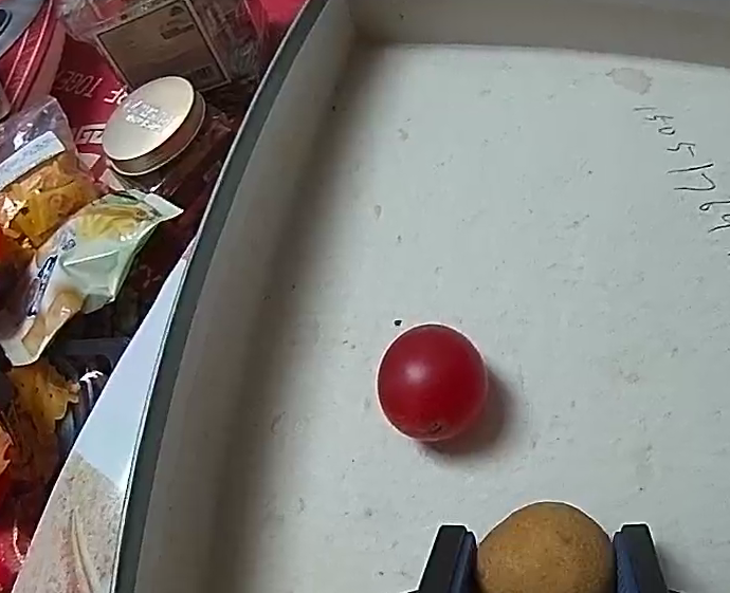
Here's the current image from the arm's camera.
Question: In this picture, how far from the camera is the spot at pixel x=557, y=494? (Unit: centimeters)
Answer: 12.5 centimeters

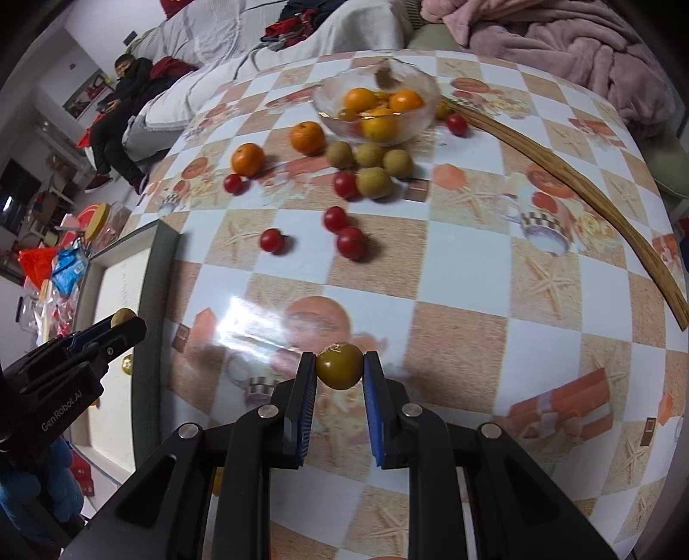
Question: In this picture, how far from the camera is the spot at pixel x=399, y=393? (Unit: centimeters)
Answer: 8.8 centimeters

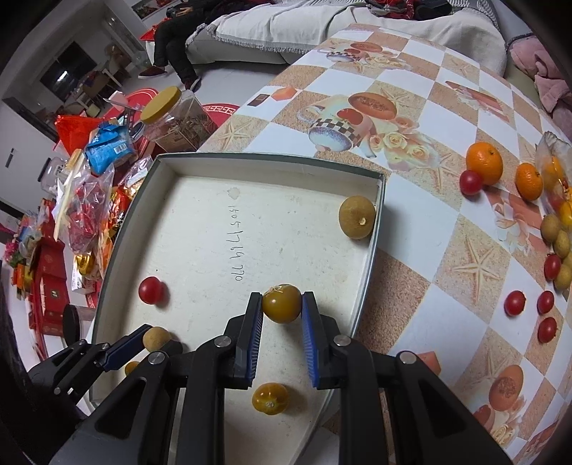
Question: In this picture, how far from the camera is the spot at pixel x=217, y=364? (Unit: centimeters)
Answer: 6.5 centimeters

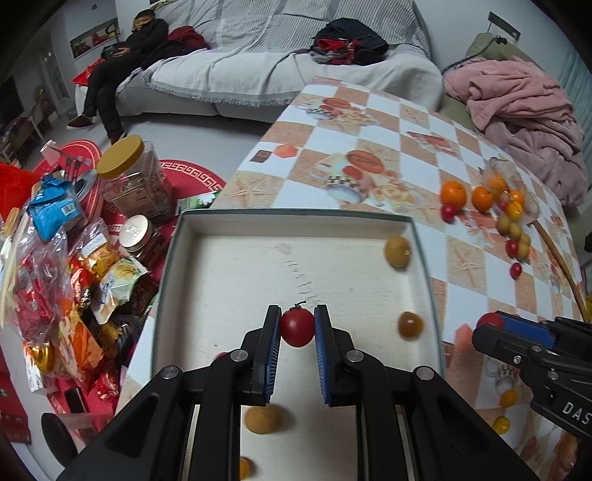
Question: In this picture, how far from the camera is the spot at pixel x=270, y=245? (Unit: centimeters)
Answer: 20.5 centimeters

